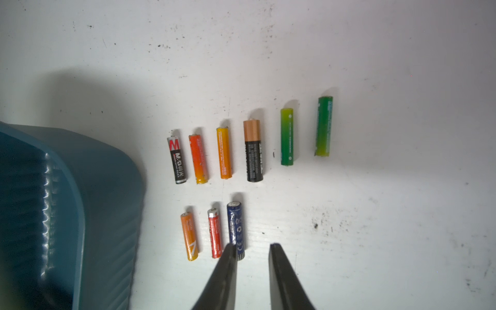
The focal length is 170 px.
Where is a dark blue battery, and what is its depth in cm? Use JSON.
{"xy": [235, 214], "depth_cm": 15.3}
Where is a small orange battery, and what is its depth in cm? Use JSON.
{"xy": [186, 216], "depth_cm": 16.8}
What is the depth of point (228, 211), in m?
0.15
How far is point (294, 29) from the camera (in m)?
0.14
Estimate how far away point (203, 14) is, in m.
0.15
